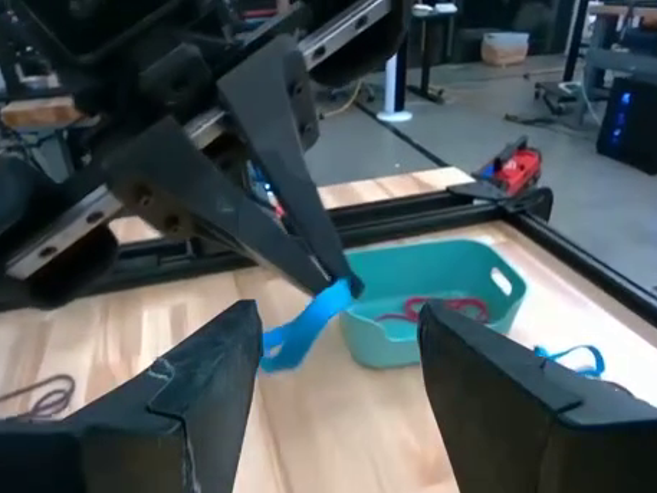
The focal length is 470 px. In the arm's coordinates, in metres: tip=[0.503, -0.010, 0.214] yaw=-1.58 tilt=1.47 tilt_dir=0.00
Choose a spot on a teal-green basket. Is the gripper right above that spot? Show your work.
Teal-green basket: at (446, 269)
Where the gripper would land: below the picture
Offset right in the picture: about 0.121 m
Offset up in the picture: about 0.310 m
Picture right, in the arm's axes = (cos(yaw), sin(yaw)) = (cos(-1.58), sin(-1.58)) = (-0.009, -1.000)
Picture up, in the arm's axes = (-sin(yaw), cos(yaw)) = (1.000, -0.009)
Move = offset right * picture right + offset up * picture up = 0.121 * (-0.009, -1.000) + 0.310 * (1.000, -0.009) = (0.309, -0.124) m
Goal = tip + move = (0.503, -0.010) + (0.309, -0.124) = (0.812, -0.134) m
Distance to move = sqrt(0.309^2 + (-0.124)^2) = 0.333 m
Lined up (within 0.02 m)? 0.333 >= 0.02, so no
